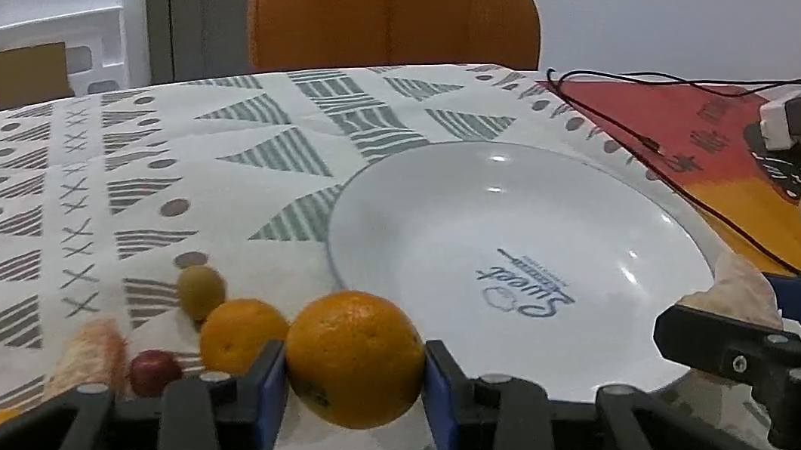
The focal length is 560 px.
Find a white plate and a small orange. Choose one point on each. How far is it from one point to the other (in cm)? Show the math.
White plate: pixel (529, 259), depth ≈ 31.5 cm
Small orange: pixel (235, 331), depth ≈ 21.8 cm
Offset in the image plane ≈ 14.9 cm
Depth offset = 31.5 - 21.8 = 9.7 cm
Straight-line distance = √(offset in the image plane² + depth offset²) = √(14.9² + 9.7²) = 17.8 cm
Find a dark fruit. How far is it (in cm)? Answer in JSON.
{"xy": [152, 368], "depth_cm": 21.5}
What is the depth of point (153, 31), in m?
1.564
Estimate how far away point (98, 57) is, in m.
1.523
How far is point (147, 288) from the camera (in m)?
0.276
